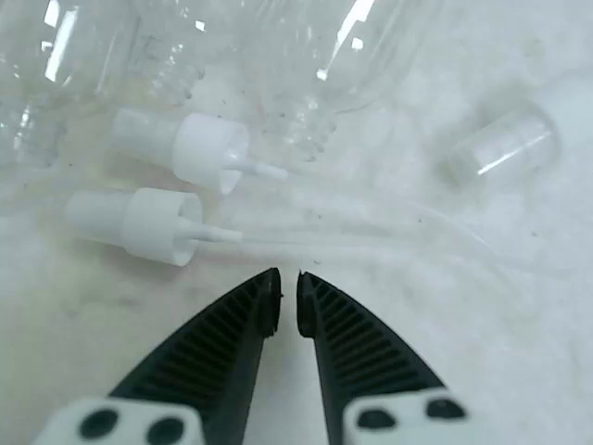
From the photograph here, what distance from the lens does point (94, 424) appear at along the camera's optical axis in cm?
7.1

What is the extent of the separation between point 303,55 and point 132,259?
3.64 inches

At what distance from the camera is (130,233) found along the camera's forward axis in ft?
0.405

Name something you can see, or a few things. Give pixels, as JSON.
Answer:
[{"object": "small clear cap", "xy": [505, 148]}]

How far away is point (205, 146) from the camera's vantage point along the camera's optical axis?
12.5cm

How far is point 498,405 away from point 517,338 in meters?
0.022

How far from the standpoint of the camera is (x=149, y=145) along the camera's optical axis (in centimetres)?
13.1

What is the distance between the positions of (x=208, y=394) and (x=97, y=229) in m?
0.072

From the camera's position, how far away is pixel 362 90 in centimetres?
14.6

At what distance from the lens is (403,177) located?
0.466 feet

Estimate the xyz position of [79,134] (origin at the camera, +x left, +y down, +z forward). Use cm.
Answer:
(8.0, -3.1, 14.8)

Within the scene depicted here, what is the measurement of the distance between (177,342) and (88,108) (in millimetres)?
98

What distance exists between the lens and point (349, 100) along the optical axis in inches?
5.73

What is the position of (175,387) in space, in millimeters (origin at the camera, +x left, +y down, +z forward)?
(26, 33, 85)

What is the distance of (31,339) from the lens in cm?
14.1
